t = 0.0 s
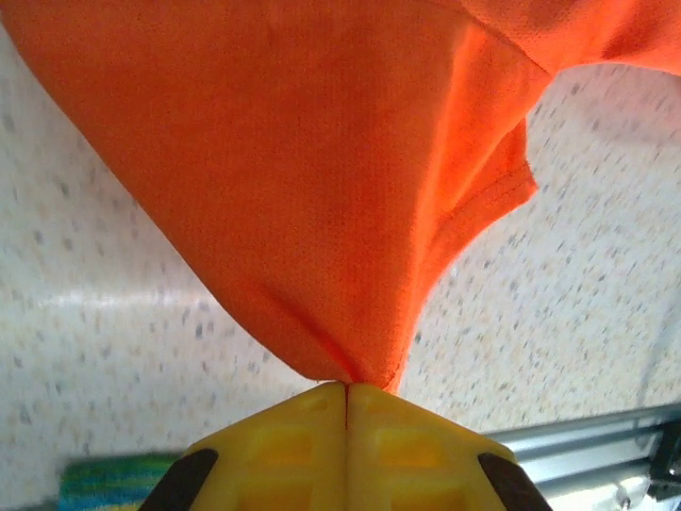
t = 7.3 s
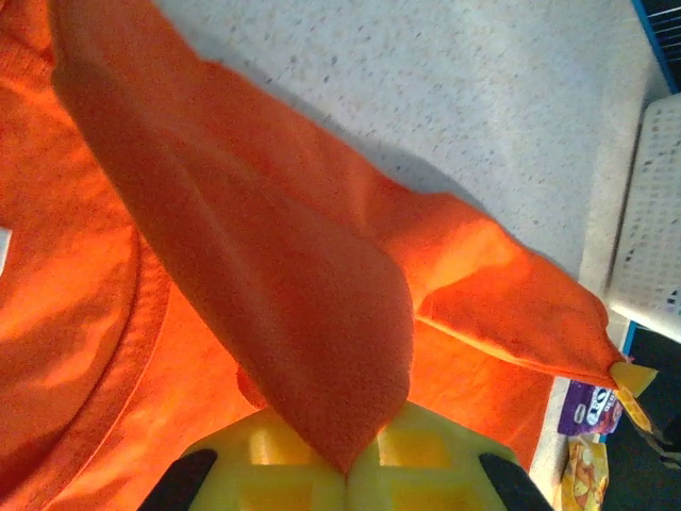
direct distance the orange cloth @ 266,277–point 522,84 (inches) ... 12.7
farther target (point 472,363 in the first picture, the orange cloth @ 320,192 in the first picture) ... point 472,363 in the first picture
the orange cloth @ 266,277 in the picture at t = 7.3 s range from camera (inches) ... 5.0
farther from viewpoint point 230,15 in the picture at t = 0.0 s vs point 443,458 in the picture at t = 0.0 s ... point 230,15 in the picture at t = 0.0 s
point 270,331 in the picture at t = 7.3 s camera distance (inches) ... 4.2
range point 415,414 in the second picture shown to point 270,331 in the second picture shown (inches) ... 1.8
